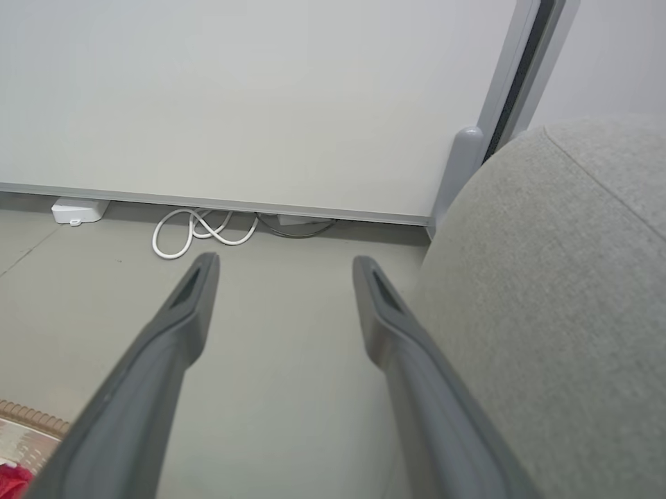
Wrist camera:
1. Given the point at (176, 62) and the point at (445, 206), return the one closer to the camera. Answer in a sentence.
Comparing how far the point at (176, 62) and the point at (445, 206) are from the camera, the nearer is the point at (176, 62).
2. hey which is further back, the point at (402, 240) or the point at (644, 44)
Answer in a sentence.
Looking at the point at (402, 240) and the point at (644, 44), the one further back is the point at (402, 240).
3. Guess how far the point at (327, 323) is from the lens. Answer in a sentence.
The point at (327, 323) has a depth from the camera of 52.3 cm.
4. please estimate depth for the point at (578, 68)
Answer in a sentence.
Seen from the camera, the point at (578, 68) lies at a depth of 48.1 cm.
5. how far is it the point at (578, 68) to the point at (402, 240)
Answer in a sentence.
The point at (578, 68) and the point at (402, 240) are 37.4 cm apart.
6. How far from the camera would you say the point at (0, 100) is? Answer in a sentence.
From where the picture was taken, the point at (0, 100) is about 49.1 cm away.
